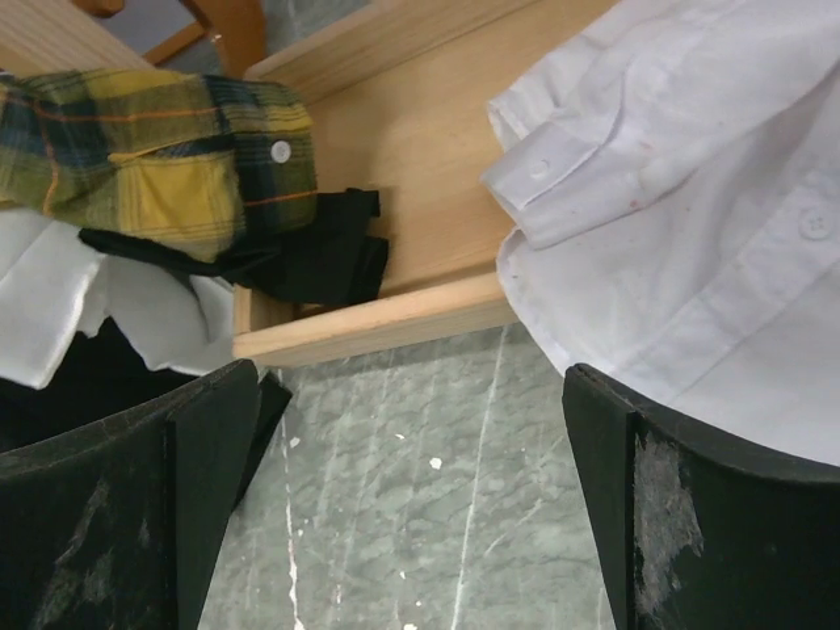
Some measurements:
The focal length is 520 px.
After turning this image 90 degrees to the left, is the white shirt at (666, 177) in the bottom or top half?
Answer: top
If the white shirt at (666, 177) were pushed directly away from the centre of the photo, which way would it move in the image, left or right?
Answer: right
